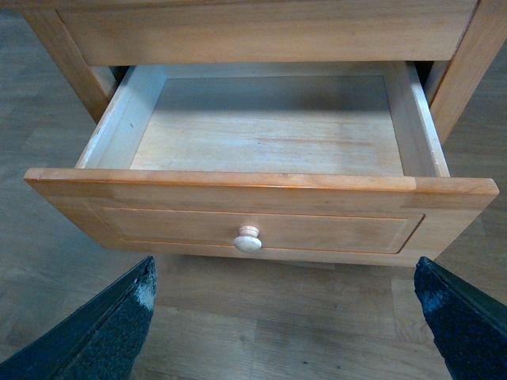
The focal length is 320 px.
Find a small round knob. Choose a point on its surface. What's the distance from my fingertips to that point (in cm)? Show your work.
Where the fingertips would meet: pixel (278, 264), depth ~ 10.0 cm
Small round knob: pixel (247, 238), depth ~ 27.8 cm
Forward = object depth - fingertip depth = 27.8 - 10.0 = 17.8 cm
Right of the fingertips ~ -1.3 cm
Down from the fingertips ~ 1.7 cm
Distance = sqrt(forward**2 + right**2 + down**2) = sqrt(17.8**2 + (-1.3)**2 + 1.7**2) = 17.9 cm
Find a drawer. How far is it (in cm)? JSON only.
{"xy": [261, 182], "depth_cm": 23.5}
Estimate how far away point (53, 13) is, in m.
0.292
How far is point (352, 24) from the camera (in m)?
0.277
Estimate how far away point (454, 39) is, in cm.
27.9
